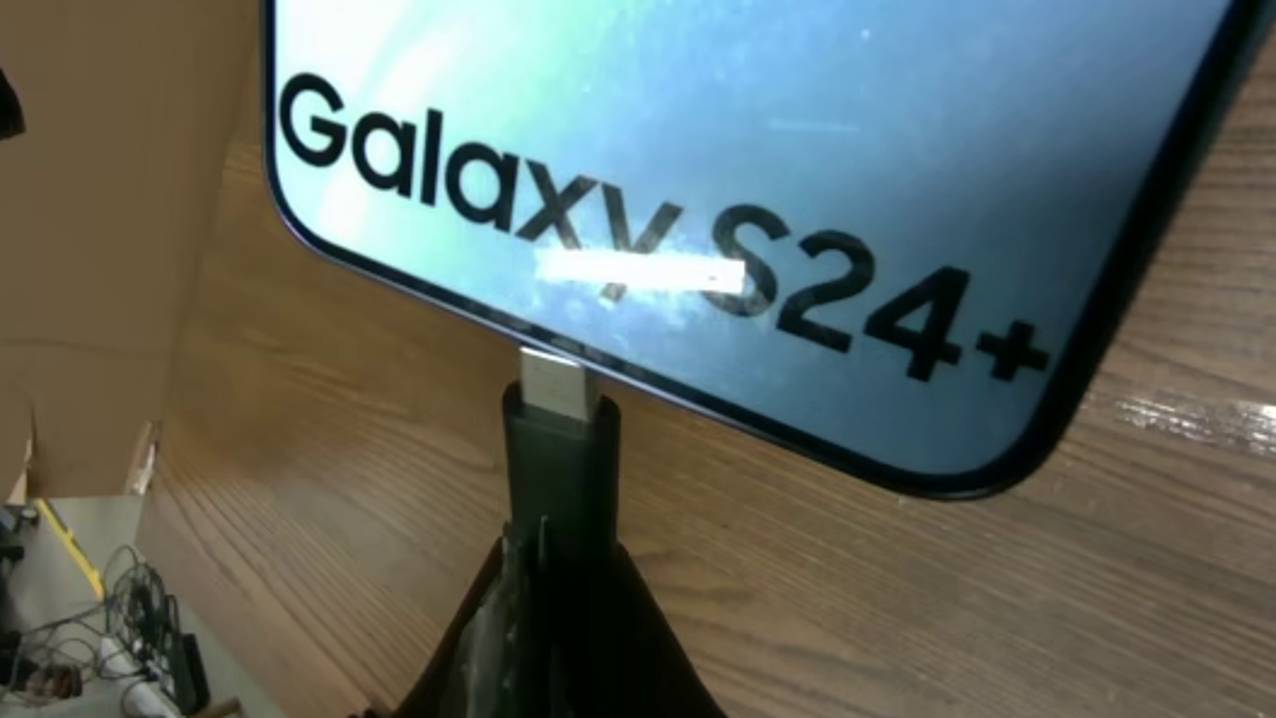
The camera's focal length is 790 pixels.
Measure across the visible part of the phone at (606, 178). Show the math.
Physical size ≈ 8.0 cm
Edge pixels: (269, 178), (1187, 178)
Apparent size = 1187 - 269 = 918 px
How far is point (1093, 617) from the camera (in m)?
0.300
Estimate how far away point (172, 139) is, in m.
0.718
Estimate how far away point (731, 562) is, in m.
0.395
